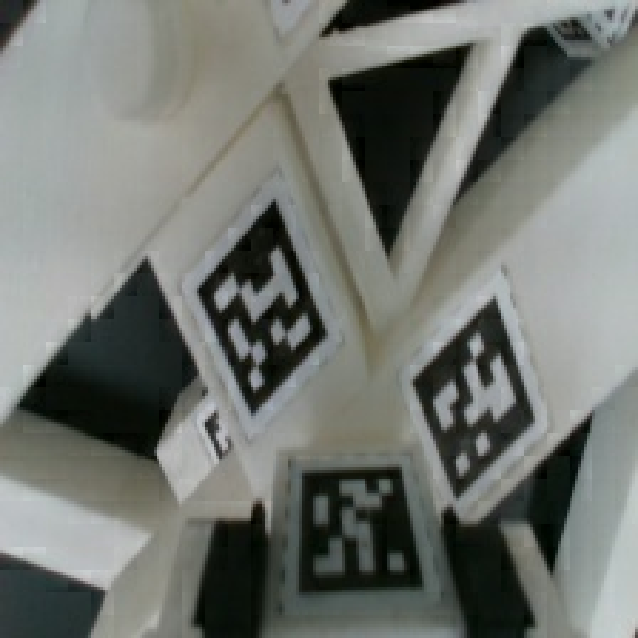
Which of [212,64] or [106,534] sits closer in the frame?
[212,64]

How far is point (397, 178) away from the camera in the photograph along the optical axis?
0.619ft

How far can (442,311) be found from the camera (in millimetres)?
98

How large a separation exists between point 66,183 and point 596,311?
0.366ft

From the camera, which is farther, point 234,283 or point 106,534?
point 106,534

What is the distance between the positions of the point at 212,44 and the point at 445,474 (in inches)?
2.84

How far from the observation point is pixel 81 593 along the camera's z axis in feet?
0.737

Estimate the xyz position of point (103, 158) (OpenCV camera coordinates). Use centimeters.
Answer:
(-4.4, -1.7, 9.0)

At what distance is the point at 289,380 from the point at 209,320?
1.9 cm

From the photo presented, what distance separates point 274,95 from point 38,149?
47mm

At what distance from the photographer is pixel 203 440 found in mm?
182

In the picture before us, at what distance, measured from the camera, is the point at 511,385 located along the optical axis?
100 millimetres

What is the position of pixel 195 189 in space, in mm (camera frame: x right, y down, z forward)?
(-26, -14, 92)

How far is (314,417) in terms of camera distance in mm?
101

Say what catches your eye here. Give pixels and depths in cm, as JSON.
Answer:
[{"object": "X-braced panel", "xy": [428, 115], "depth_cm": 18.4}]

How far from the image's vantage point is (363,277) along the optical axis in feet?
0.342

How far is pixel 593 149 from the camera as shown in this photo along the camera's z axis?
9.3 cm

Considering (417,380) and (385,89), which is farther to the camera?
(385,89)
